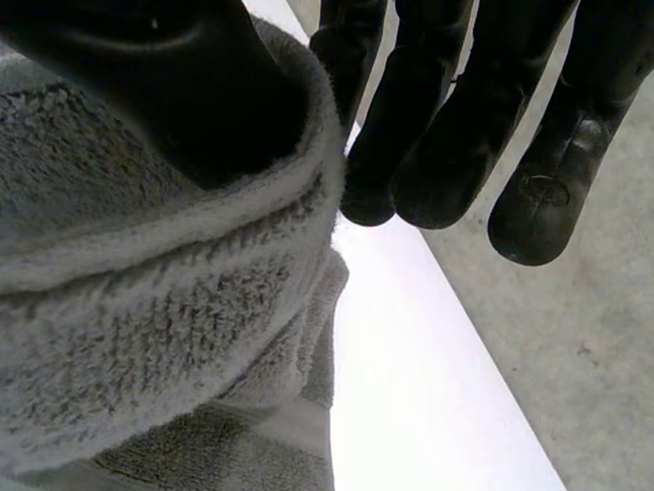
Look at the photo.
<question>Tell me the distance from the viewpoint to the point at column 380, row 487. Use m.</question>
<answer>0.388 m</answer>
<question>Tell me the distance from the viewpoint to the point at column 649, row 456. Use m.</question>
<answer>0.586 m</answer>
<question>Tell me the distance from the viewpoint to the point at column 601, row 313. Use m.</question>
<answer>0.603 m</answer>
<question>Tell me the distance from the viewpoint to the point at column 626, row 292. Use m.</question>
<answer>0.587 m</answer>
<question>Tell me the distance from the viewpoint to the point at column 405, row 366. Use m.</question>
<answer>0.509 m</answer>
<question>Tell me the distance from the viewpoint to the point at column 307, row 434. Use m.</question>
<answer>0.356 m</answer>
